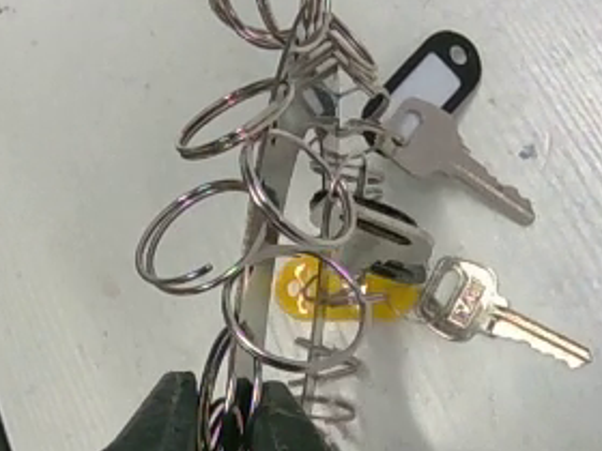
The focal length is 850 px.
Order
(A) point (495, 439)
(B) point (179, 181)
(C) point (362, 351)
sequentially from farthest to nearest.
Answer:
(B) point (179, 181), (C) point (362, 351), (A) point (495, 439)

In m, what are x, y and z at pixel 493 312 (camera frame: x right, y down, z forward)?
(0.059, 0.027, 0.263)

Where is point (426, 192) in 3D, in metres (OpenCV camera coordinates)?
(0.040, -0.010, 0.278)

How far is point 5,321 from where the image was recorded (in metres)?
0.335

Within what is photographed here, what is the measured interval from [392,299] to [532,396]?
2.01 inches

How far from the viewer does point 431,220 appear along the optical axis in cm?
27.6

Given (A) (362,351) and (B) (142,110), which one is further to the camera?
(B) (142,110)

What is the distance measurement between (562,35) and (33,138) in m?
0.205

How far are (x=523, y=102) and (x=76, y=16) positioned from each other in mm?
183

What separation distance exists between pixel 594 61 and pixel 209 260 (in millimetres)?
141

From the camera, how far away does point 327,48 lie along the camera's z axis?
0.178 m

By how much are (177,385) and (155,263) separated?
179 millimetres

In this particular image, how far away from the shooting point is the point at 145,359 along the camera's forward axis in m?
0.307

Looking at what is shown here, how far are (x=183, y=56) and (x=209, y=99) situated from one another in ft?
0.070

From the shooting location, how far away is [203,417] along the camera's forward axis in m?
0.129

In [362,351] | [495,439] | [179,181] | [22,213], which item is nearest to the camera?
[495,439]

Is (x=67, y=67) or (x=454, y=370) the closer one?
(x=454, y=370)

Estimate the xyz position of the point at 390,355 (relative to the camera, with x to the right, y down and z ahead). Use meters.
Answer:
(0.028, 0.042, 0.273)

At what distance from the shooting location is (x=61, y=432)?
0.315 m

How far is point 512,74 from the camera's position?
275mm

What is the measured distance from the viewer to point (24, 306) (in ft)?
1.090

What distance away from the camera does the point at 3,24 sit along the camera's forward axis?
361 millimetres

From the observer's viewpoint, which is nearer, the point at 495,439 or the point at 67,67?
the point at 495,439
